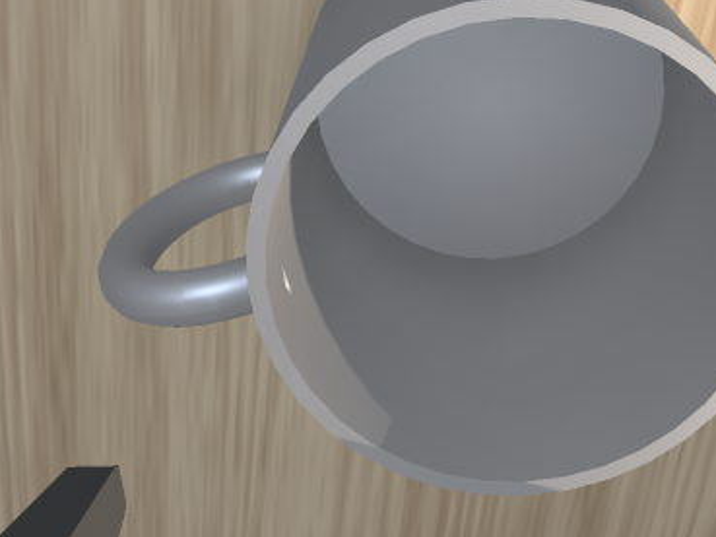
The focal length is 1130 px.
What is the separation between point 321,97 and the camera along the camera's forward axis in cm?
16.7

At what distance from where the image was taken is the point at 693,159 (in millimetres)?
229

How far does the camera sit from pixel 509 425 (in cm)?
21.1

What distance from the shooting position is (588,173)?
0.268 meters

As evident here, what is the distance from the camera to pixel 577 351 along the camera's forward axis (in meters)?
0.229

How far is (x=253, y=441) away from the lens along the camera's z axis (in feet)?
1.017

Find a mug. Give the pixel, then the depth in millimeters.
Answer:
(493,214), 274 millimeters

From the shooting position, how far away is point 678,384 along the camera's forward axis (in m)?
0.196

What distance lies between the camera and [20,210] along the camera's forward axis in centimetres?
28.4
